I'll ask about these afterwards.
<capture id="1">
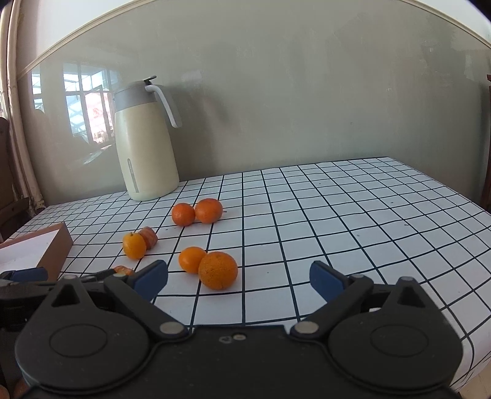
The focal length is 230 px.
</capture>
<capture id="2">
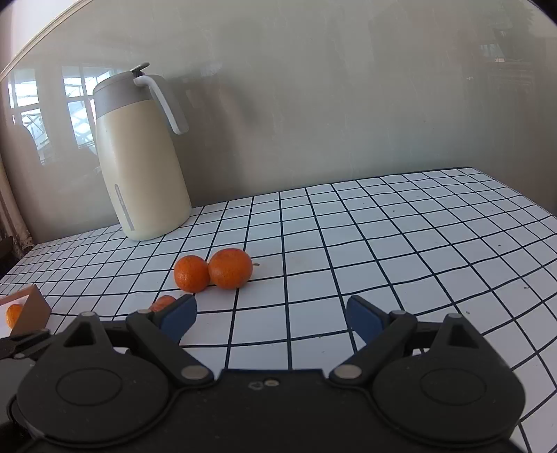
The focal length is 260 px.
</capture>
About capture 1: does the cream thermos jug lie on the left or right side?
left
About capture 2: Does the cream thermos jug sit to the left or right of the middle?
left
